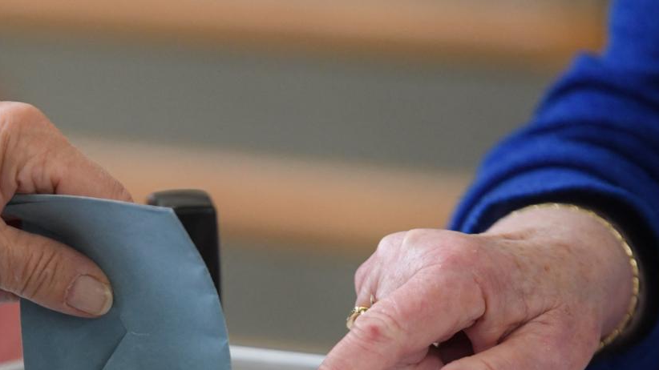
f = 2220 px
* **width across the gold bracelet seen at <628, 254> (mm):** 69
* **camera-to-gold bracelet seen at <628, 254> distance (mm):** 1177
